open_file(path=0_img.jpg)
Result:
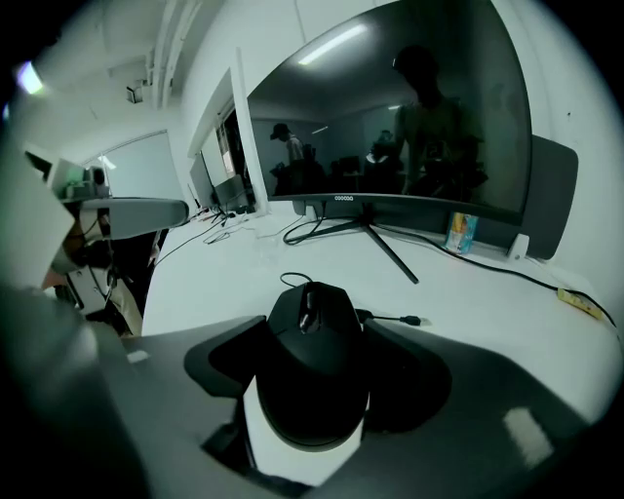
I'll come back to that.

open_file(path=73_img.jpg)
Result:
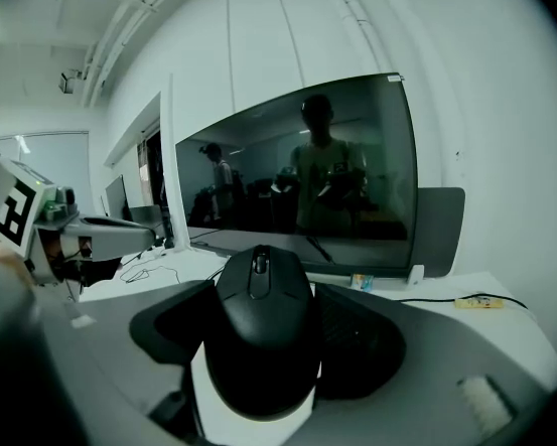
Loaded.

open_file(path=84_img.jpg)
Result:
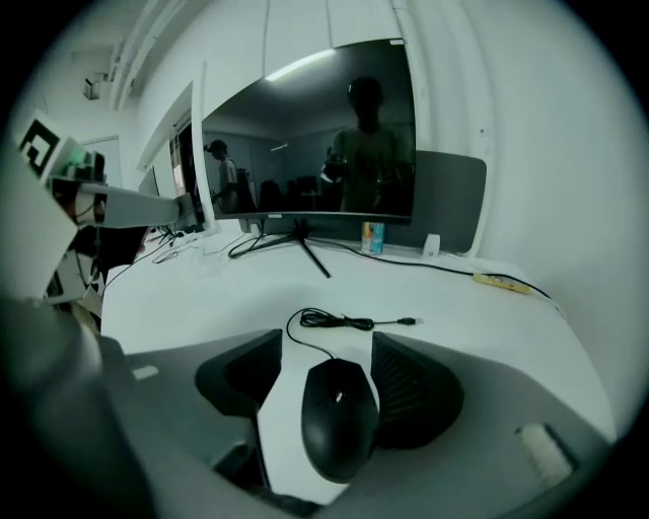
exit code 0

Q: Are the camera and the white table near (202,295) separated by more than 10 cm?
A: yes
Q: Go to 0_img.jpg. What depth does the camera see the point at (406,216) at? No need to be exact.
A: 32 cm.
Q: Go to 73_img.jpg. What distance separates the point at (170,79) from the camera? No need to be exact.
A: About 56 cm from the camera.
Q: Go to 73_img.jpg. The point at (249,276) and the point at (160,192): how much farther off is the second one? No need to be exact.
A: Around 122 cm deeper.
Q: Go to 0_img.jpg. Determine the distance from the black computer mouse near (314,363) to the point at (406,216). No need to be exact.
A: Estimated: 36 cm.
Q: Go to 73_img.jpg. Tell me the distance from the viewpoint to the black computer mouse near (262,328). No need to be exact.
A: 8 cm.
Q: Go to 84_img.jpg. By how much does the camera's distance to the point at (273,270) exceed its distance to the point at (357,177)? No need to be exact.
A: The gap is 9 cm.
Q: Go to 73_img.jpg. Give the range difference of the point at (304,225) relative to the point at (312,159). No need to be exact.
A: That's about 4 cm.
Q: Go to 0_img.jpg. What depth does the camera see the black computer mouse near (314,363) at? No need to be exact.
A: Looks like 7 cm.
